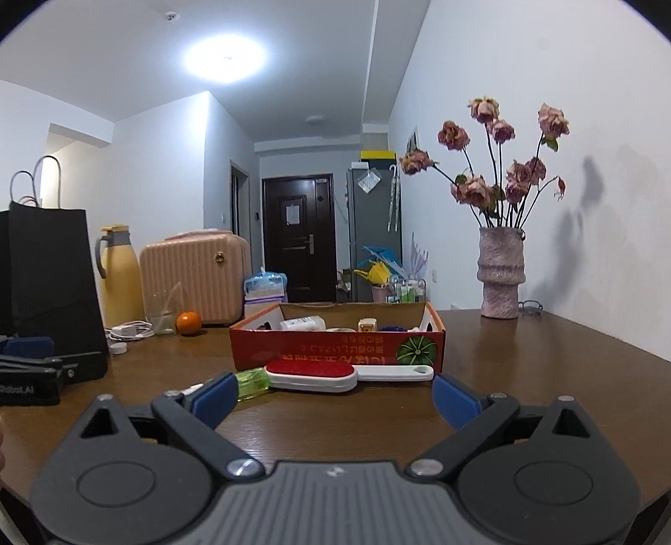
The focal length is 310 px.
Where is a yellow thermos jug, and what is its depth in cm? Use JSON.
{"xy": [117, 263], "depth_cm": 72.8}
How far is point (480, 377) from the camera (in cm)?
40.9
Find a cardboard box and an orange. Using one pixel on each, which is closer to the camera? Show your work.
Cardboard box: at (255, 347), depth ≈ 46.0 cm
Orange: at (189, 322), depth ≈ 68.2 cm
Compare the depths: 46.0 < 68.2
Closer to the camera: cardboard box
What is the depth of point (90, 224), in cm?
269.4
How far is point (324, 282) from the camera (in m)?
4.991
